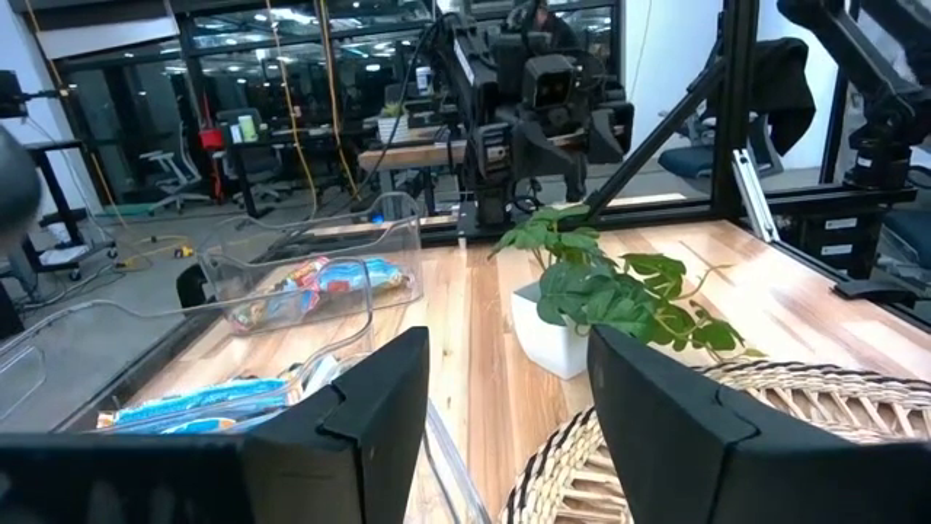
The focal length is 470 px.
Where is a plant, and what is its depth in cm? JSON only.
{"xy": [621, 296], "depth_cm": 33.6}
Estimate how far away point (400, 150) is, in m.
1.934
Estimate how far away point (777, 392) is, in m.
0.348
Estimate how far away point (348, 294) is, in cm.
56.4
